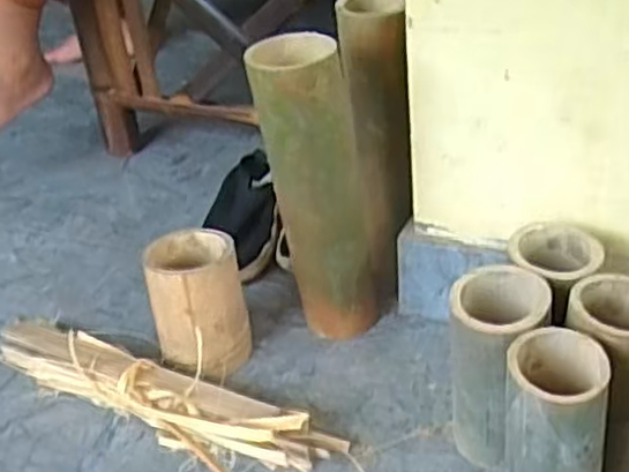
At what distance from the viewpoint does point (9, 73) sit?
1.101 meters

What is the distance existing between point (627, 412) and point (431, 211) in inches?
11.10

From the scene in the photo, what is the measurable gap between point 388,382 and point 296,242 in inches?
6.77

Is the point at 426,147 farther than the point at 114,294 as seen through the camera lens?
No

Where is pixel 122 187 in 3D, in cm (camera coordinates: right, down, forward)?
(-29.0, -7.3, 124.5)

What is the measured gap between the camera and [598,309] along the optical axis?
0.710m

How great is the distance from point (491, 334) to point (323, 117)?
0.790 ft

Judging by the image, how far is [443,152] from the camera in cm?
80.5

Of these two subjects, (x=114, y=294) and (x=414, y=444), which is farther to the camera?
(x=114, y=294)

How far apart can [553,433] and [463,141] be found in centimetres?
31.0

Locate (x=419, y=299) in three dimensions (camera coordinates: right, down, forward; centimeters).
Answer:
(11.7, 7.1, 91.0)

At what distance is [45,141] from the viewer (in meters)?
1.397

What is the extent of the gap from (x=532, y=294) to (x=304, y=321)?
30.9 cm

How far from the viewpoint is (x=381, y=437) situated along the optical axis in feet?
2.548

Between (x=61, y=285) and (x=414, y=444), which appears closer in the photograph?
(x=414, y=444)

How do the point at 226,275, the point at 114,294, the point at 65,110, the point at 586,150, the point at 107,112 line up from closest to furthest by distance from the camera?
the point at 586,150 → the point at 226,275 → the point at 114,294 → the point at 107,112 → the point at 65,110

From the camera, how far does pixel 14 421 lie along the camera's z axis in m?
0.843

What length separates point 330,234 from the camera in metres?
0.808

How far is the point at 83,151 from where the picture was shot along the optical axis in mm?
1358

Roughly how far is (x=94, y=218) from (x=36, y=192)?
0.516 feet

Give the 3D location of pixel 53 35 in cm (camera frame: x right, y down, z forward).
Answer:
(-61.8, -47.6, 194.9)

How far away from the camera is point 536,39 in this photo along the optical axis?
0.709 m

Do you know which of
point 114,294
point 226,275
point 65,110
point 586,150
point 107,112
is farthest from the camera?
point 65,110
